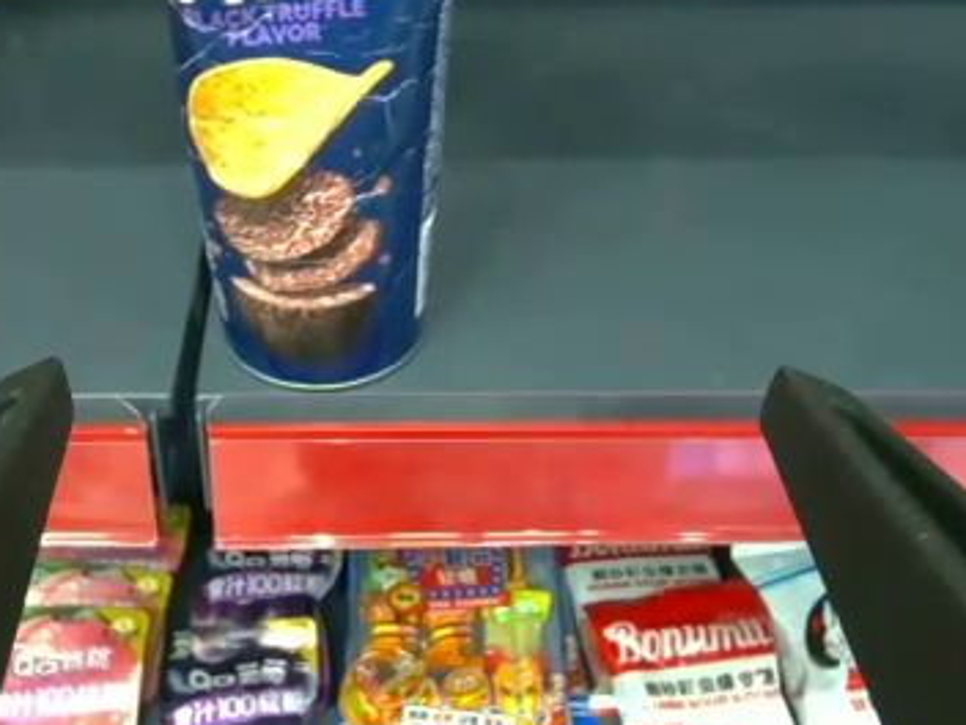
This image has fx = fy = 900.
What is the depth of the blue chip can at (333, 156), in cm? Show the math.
Real size ≈ 6.4 cm
Opposite edges: (193, 156), (437, 156)
Size in the image = 437 - 193 = 244 px
Depth = focal length · real size / size in the image = 900 · 6.4 / 244 = 23.6 cm
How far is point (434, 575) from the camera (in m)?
0.670
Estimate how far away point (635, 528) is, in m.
0.277
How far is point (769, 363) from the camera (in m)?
0.283
